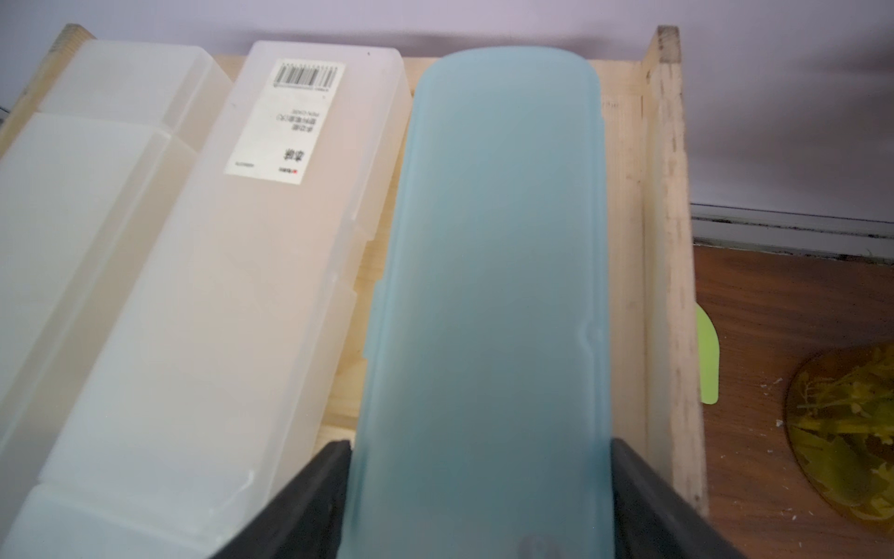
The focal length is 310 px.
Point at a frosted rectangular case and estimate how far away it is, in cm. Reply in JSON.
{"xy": [187, 435], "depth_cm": 9.8}
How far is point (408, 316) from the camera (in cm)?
10.0
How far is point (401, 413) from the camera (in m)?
0.091
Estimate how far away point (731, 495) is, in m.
0.271
